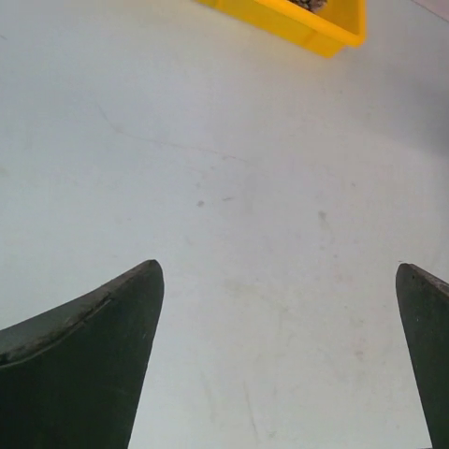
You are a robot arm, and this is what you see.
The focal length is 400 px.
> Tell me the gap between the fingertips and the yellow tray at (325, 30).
Approximately 42.8 centimetres.
